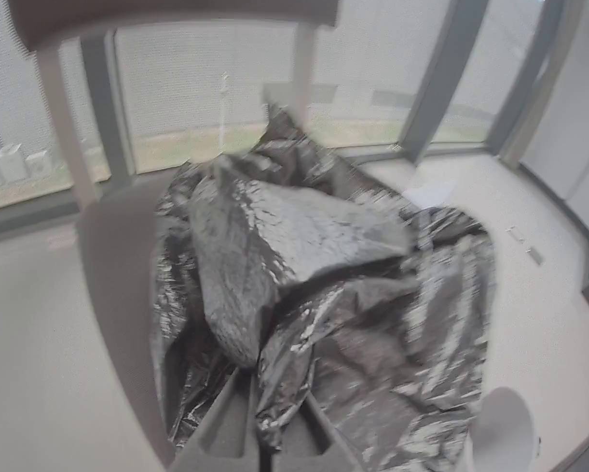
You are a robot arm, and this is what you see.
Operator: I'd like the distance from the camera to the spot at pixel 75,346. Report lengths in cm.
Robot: 46 centimetres
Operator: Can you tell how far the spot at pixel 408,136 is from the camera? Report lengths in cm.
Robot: 141 centimetres
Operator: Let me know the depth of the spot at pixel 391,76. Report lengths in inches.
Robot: 42 inches
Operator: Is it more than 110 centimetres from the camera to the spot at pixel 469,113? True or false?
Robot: true
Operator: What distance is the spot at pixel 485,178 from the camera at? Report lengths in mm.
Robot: 1690 millimetres
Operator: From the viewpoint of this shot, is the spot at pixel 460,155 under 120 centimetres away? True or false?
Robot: false
